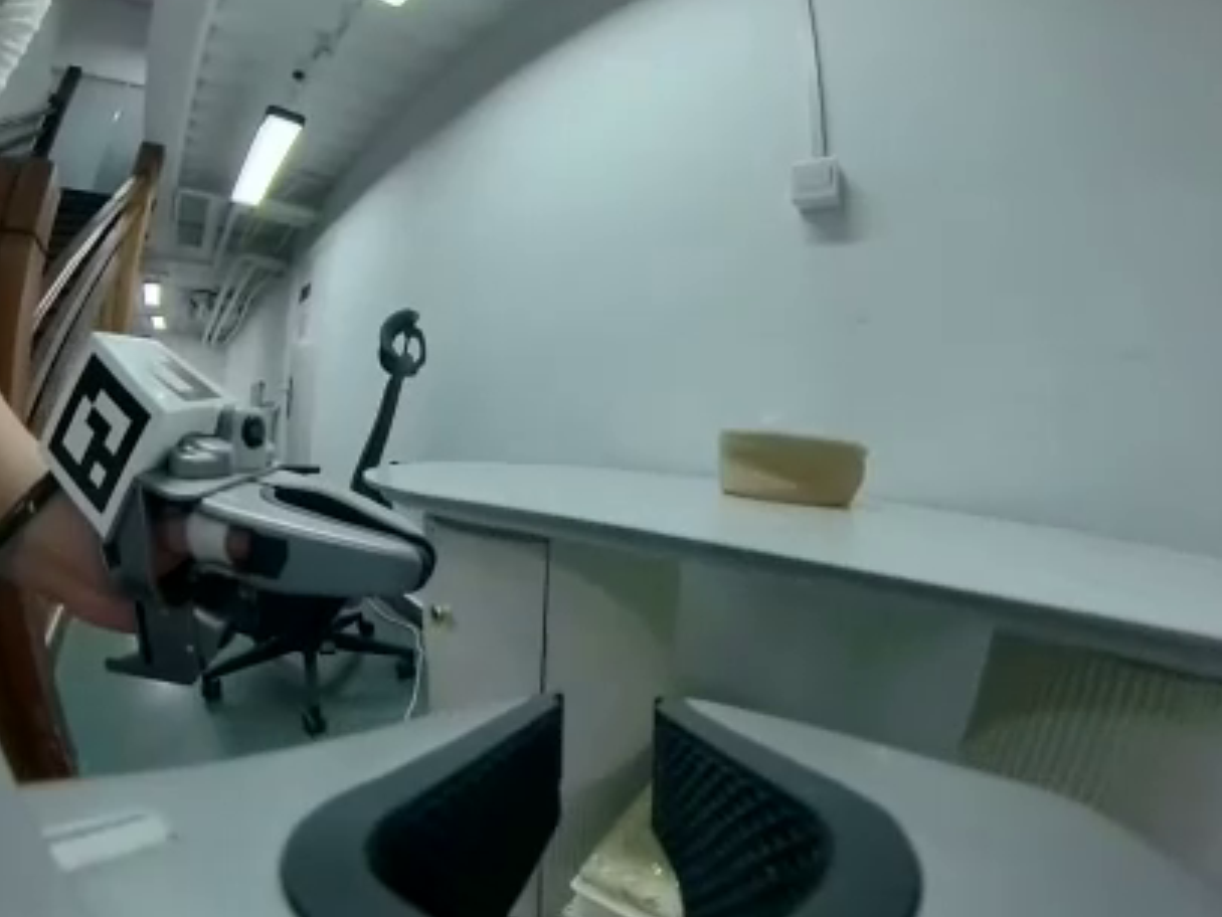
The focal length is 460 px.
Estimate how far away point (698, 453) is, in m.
0.93
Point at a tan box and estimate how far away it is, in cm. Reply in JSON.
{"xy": [792, 466], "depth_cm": 57.8}
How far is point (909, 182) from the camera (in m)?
0.64
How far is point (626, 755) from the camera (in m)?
0.58
